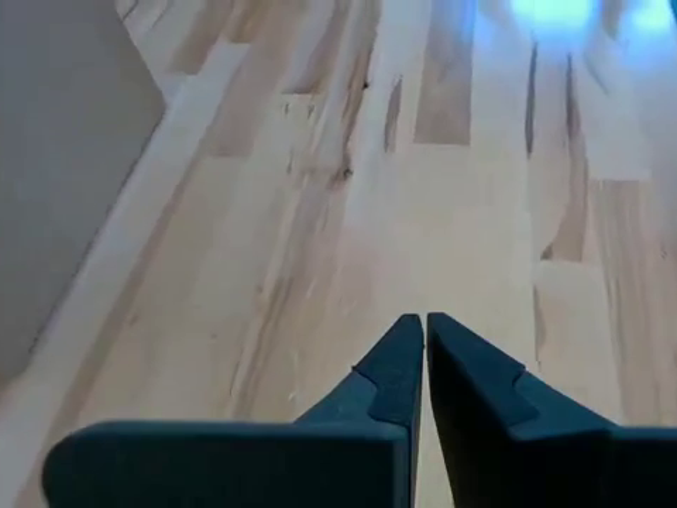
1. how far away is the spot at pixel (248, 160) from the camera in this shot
0.366m
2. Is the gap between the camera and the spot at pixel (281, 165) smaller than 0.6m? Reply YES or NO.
YES
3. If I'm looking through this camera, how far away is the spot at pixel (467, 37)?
0.424m
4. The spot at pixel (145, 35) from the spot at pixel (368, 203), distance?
0.336m
